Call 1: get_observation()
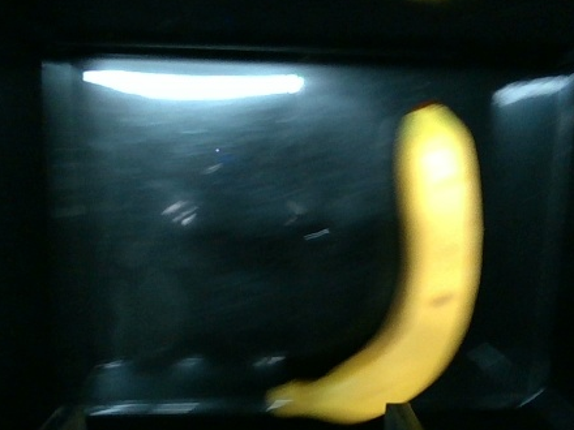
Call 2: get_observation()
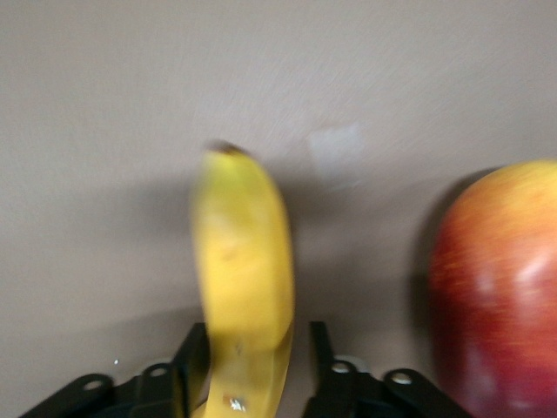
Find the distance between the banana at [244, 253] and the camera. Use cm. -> 13.2
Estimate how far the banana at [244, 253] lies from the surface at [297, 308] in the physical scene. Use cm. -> 6.2
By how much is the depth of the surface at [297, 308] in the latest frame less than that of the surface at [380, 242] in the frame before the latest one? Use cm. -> 13.0
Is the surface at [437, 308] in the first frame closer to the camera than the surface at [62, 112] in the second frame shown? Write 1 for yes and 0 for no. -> 0
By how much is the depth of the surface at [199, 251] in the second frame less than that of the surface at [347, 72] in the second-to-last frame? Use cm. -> 11.9
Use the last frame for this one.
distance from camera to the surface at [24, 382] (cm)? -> 18.6
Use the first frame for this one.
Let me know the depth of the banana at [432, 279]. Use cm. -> 27.8
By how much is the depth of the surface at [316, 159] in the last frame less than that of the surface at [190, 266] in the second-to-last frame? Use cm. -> 13.2
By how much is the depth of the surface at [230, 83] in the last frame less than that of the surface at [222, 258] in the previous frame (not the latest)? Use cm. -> 13.9
